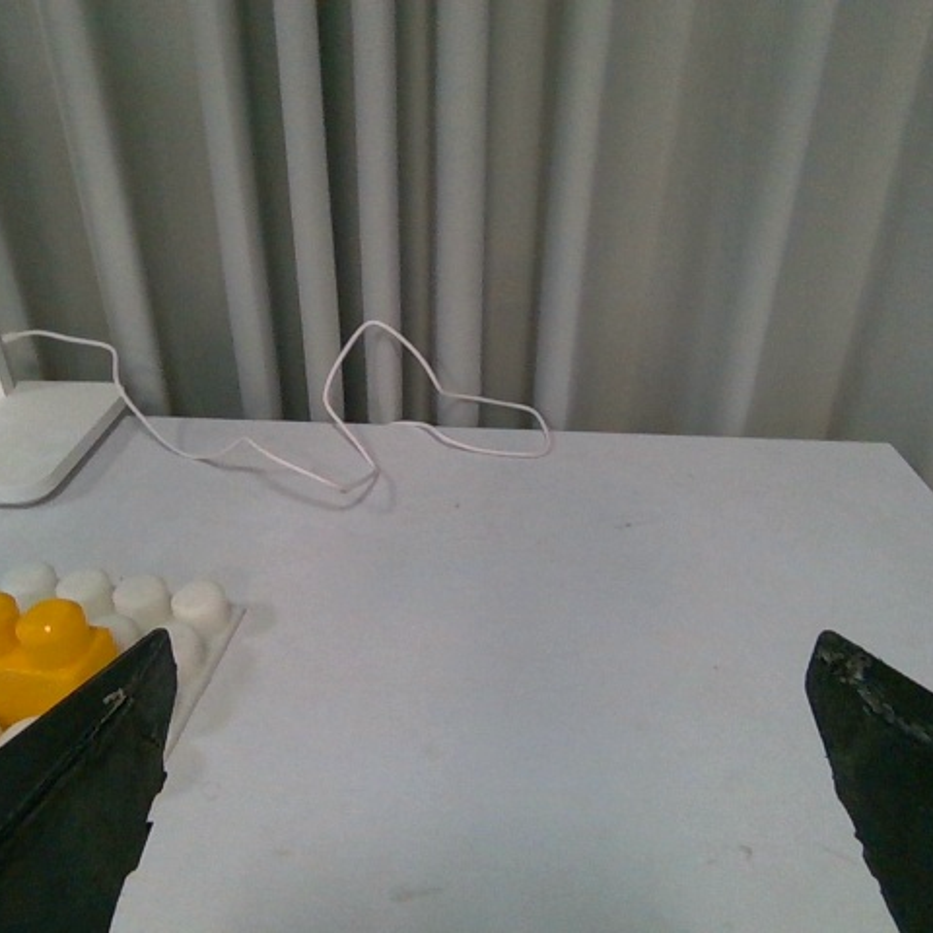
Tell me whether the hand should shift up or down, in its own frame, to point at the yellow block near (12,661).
Down
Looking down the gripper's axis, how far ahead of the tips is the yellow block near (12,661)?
0.156 metres
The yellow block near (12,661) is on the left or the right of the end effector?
Left
